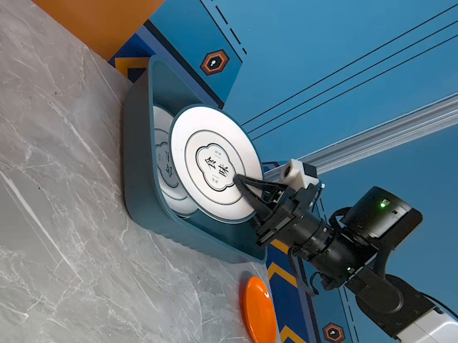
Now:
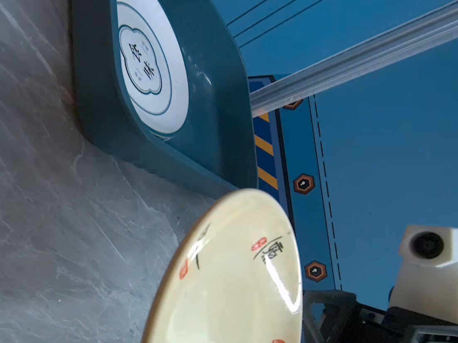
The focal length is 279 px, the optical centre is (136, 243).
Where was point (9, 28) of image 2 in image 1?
[86, 153]
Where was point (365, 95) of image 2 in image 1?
[357, 177]
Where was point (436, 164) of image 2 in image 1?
[430, 235]
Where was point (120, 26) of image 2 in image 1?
[154, 142]
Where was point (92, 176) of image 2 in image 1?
[133, 245]
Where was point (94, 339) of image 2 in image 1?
out of view
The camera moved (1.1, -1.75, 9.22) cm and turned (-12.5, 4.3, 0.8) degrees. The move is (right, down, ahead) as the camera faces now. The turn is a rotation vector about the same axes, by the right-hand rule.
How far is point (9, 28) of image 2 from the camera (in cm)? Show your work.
Match in image 1: (86, 153)
Lens distortion: small, but non-square pixels can throw off triangulation
Depth by eye ≈ 22.4 cm
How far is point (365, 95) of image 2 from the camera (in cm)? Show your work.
Match in image 1: (357, 177)
Lens distortion: small, but non-square pixels can throw off triangulation
Depth by eye ≈ 59.7 cm
